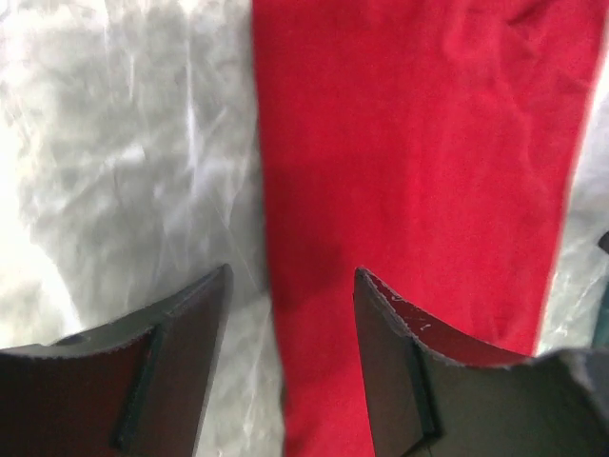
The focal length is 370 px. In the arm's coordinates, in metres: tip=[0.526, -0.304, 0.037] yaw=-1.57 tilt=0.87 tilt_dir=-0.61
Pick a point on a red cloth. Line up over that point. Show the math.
Red cloth: pixel (420, 119)
Going straight down, the gripper lands at: (273, 267)
Gap right in the picture ≈ 0.079 m
Gap up in the picture ≈ 0.065 m
Picture right, in the arm's axes = (cos(yaw), sin(yaw)) = (cos(-1.57), sin(-1.57)) = (0.001, -1.000)
Picture up, in the arm's axes = (-sin(yaw), cos(yaw)) = (1.000, 0.001)
Move = gap right × picture right + gap up × picture up = 0.079 × (0.001, -1.000) + 0.065 × (1.000, 0.001) = (0.065, -0.079) m
Goal = tip + move = (0.526, -0.304) + (0.065, -0.079) = (0.591, -0.383) m
Length of the move = √(0.065² + (-0.079)²) = 0.102 m
Lined up before moving (within 0.02 m)? 0.102 ≥ 0.02, so no
